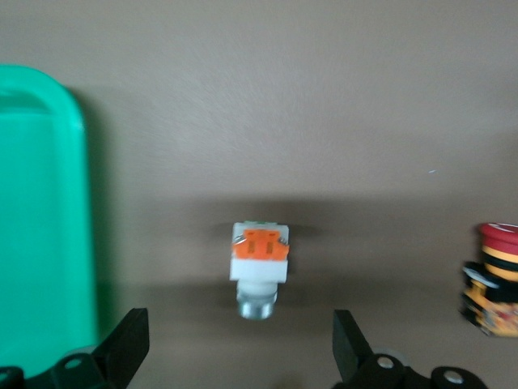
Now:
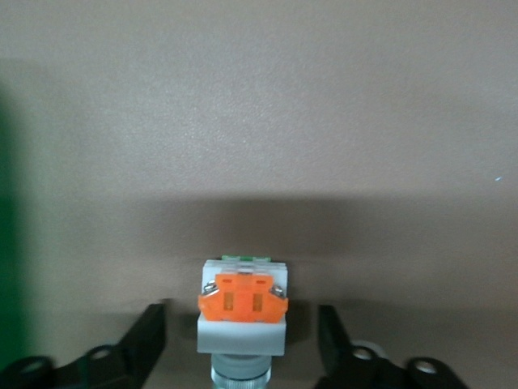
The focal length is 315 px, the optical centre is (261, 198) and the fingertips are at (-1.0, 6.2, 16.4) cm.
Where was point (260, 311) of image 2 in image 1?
[271, 253]
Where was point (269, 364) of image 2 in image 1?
[276, 290]
